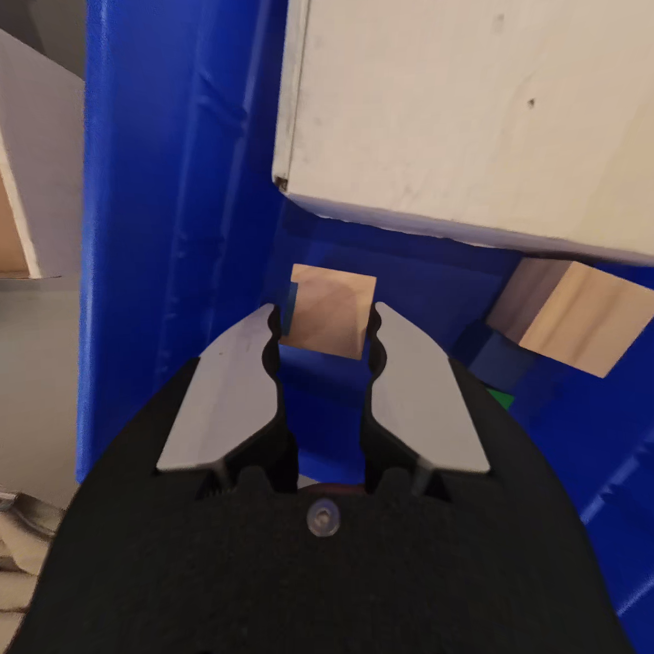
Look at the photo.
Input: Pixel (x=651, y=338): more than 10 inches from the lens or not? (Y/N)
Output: N
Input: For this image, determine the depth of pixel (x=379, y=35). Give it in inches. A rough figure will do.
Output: 3 inches
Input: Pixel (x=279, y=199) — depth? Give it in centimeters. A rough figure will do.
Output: 15 centimeters
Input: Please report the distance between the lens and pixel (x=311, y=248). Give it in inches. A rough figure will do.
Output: 6 inches
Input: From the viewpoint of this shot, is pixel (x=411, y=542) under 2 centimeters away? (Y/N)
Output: N
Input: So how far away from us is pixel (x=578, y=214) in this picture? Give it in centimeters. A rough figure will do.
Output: 9 centimeters
